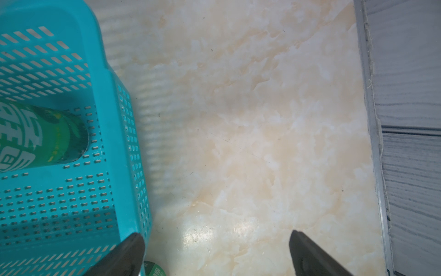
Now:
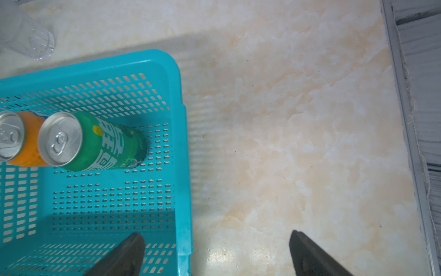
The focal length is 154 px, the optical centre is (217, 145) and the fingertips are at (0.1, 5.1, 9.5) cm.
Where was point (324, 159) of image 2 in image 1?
[291, 130]
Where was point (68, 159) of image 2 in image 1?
out of view
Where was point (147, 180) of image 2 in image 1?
[95, 174]
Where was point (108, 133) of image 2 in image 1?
[6, 119]
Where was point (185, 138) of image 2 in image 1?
[118, 117]
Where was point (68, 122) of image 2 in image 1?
out of view
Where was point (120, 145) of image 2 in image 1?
[35, 134]
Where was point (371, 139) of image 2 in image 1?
[335, 105]
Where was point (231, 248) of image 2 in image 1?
[202, 233]
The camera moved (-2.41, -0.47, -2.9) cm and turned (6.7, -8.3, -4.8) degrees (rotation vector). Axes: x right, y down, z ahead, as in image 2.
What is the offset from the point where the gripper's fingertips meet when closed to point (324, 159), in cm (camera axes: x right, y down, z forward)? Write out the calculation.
Same point in image 1: (291, 130)
Lens distortion: small
Corrected for the turn = (291, 130) rotated by (-6.7, 8.3, 4.8) degrees = (321, 155)
Disparity in y = 155 − 159 = -4 px, too small to triangulate
Estimated depth ≈ 22.8 cm
Right of the camera ≈ 15.9 cm
Down from the camera ≈ 1.9 cm
Offset = (right, down, depth) − fingertips = (15.9, 1.9, 22.8) − (0.1, 5.1, 9.5) = (15.8, -3.2, 13.3) cm
Would the fingertips close on that exact spot? no
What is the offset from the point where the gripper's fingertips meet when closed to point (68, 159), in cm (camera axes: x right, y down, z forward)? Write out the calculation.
Same point in image 1: out of view, so can't triangulate
Estimated depth ≈ 16.3 cm
Right of the camera ≈ -15.8 cm
Down from the camera ≈ 1.3 cm
Offset = (right, down, depth) − fingertips = (-15.8, 1.3, 16.3) − (0.1, 5.1, 9.5) = (-15.9, -3.8, 6.8) cm
Would the fingertips close on that exact spot? no
